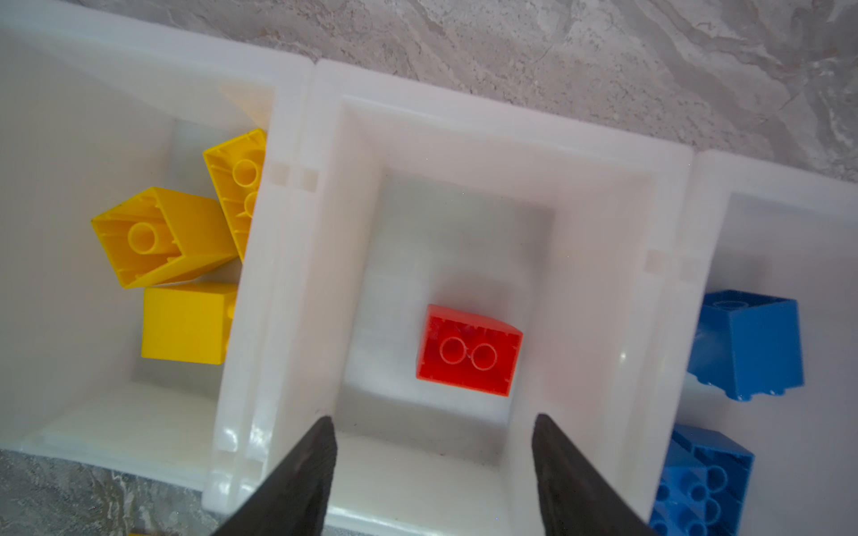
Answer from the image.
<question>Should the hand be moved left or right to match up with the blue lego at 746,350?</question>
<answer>right</answer>
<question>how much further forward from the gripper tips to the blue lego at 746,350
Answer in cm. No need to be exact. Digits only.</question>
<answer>4</answer>
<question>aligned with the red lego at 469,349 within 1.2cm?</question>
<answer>No.</answer>
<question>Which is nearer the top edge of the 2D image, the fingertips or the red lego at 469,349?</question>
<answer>The red lego at 469,349.</answer>
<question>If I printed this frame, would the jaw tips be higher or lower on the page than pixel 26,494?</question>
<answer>Higher.</answer>
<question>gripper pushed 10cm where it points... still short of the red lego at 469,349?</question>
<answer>No.</answer>
